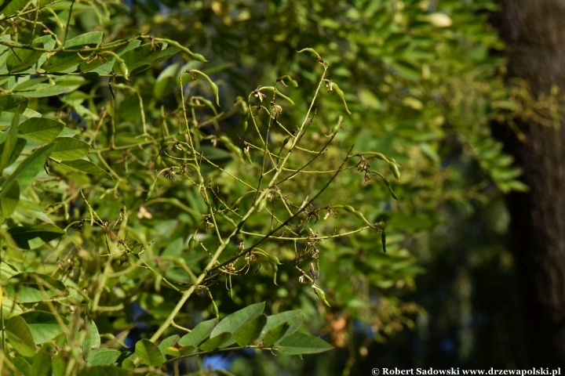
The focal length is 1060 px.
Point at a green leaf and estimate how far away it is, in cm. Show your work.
Location: (56, 87)
Endpoints: (21, 93), (85, 79)
Apparent size = sqrt((85 - 21)^2 + (93 - 79)^2) = 66 px
True size ≈ 4.4 cm
Depth = focal length * true size / apparent size = 1060 * 4.4 / 66 = 70.7 cm
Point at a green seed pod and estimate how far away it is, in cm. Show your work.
Location: (209, 83)
Endpoints: (194, 54), (219, 105)
Apparent size = sqrt((219 - 194)^2 + (105 - 54)^2) = 57 px
True size ≈ 3.4 cm
Depth = focal length * true size / apparent size = 1060 * 3.4 / 57 = 63.2 cm
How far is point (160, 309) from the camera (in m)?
0.81
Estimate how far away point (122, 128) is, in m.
0.86
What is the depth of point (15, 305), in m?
0.66
